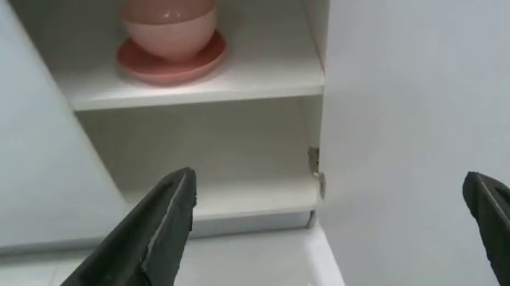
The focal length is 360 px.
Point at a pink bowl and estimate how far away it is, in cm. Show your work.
Pixel: (167, 33)
Endpoints: (126, 27), (215, 27)
Size in the image = 215 - 126 = 89 px
True size ≈ 12.5 cm
Depth = focal length * true size / size in the image = 360 * 12.5 / 89 = 50.6 cm
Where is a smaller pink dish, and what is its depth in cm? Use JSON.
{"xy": [159, 71], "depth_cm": 53.3}
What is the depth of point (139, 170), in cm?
80.4
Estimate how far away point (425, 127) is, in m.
0.310
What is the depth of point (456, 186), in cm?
28.3
